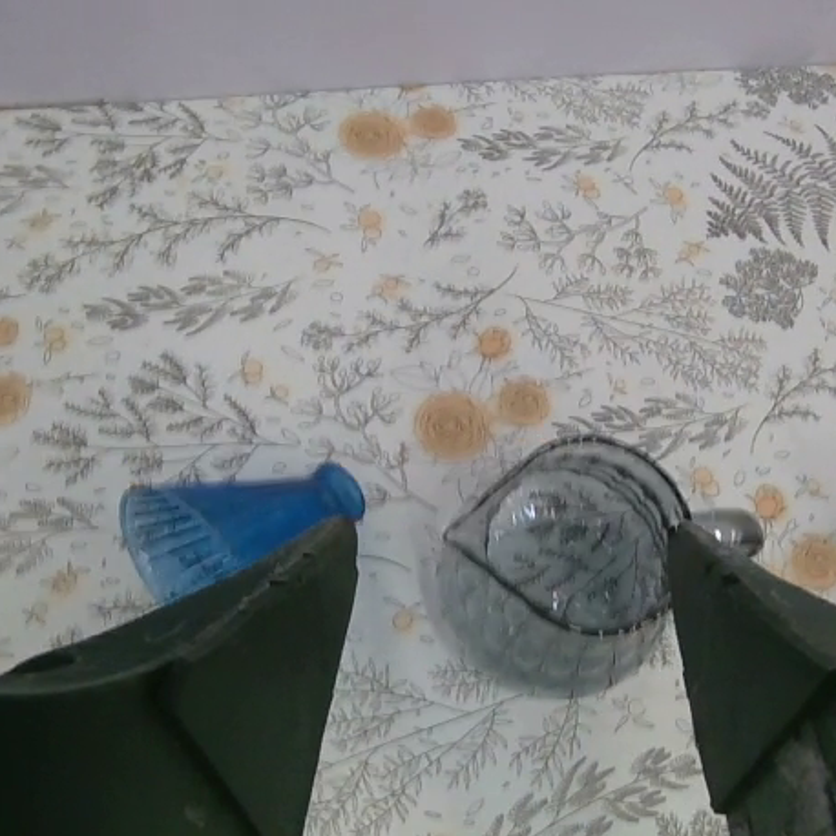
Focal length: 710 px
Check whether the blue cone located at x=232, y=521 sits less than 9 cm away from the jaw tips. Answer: no
